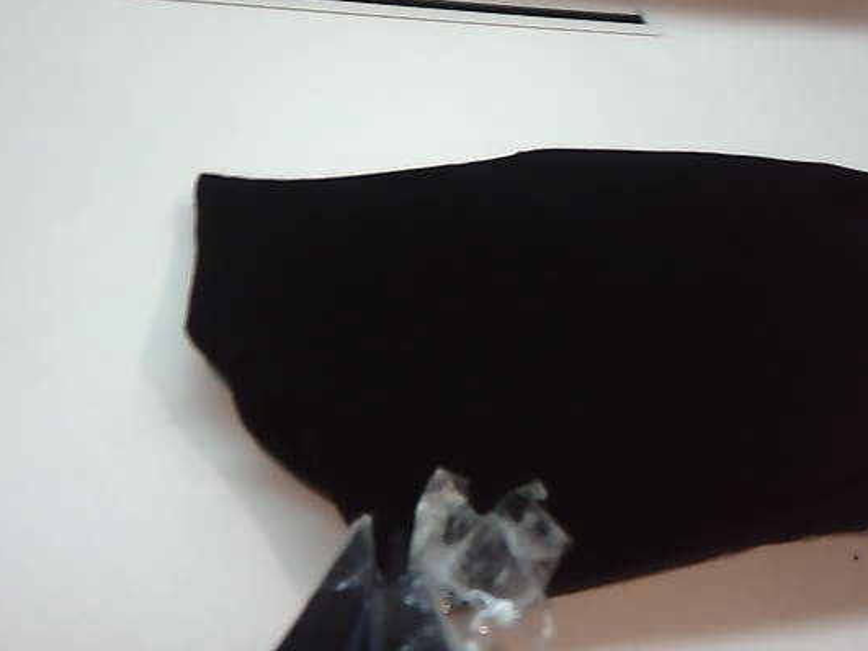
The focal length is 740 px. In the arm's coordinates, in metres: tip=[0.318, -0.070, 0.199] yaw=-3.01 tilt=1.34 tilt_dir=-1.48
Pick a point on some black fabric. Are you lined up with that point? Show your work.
Black fabric: at (710, 344)
Going straight down, the gripper lands: below the image
Offset right in the image ≈ 0.154 m
Offset up in the image ≈ 0.186 m
Image right, in the arm's axes = (cos(yaw), sin(yaw)) = (cos(-3.01), sin(-3.01)) = (-0.991, -0.131)
Image up, in the arm's axes = (-sin(yaw), cos(yaw)) = (0.131, -0.991)
Move = offset right · image right + offset up · image up = 0.154 · (-0.991, -0.131) + 0.186 · (0.131, -0.991) = (-0.128, -0.204) m
New position = tip + move = (0.318, -0.070) + (-0.128, -0.204) = (0.190, -0.274) m
Distance to move = √((-0.128)² + (-0.204)²) = 0.241 m
Lined up (within 0.02 m)? 0.241 ≥ 0.02, so no
